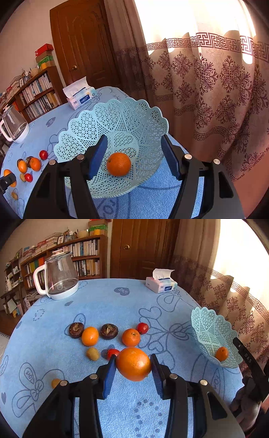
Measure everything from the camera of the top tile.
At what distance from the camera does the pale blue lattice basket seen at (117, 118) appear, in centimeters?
24.9 cm.

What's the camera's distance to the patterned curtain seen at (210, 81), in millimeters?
261 mm.

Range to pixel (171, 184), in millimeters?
115 mm.

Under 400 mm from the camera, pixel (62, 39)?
No.

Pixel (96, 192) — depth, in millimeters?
97 mm.

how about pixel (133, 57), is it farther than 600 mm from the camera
Yes.

